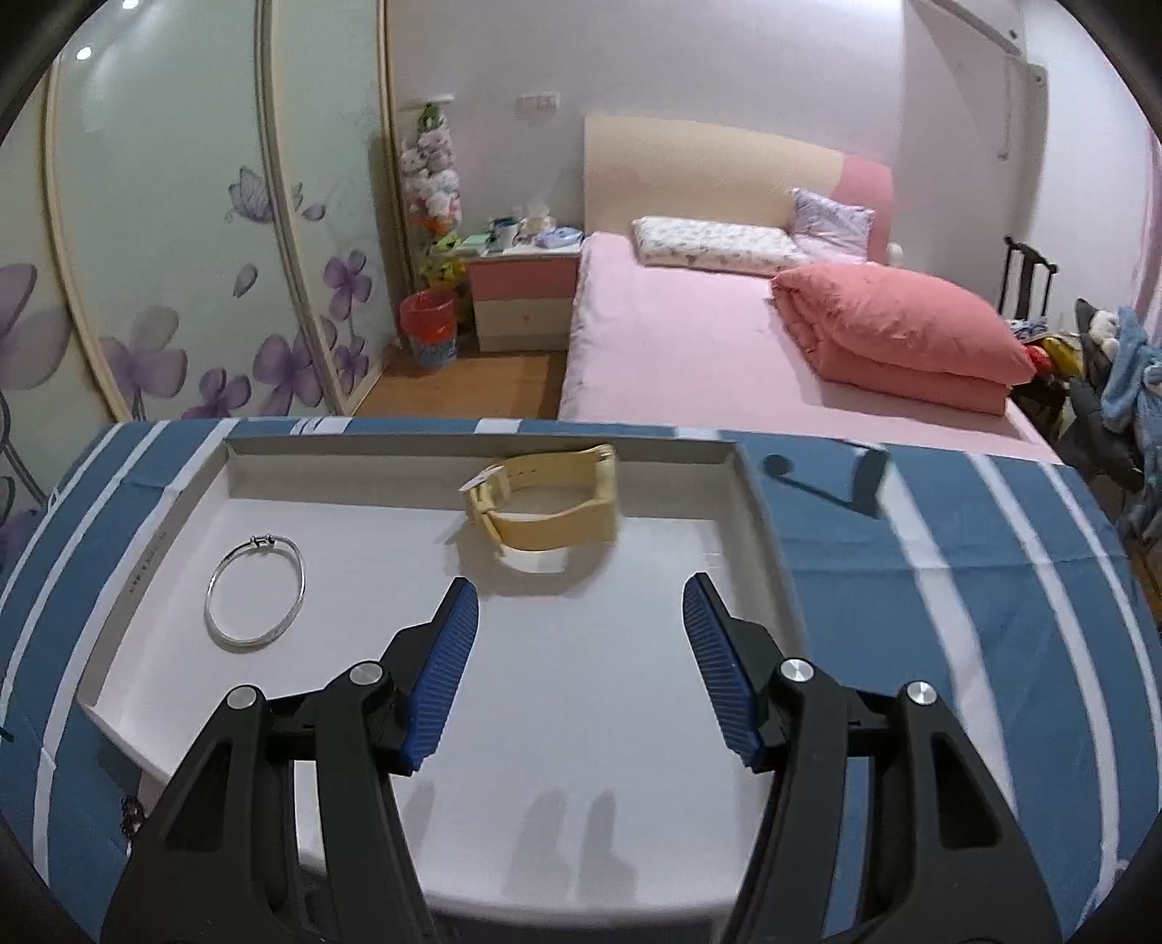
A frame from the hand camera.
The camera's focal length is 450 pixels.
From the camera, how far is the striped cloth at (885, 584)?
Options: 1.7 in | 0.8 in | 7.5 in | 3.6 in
7.5 in
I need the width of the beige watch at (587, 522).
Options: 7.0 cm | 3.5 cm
7.0 cm
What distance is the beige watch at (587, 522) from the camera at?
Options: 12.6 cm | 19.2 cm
19.2 cm
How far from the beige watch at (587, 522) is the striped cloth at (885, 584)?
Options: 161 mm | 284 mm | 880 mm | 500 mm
161 mm
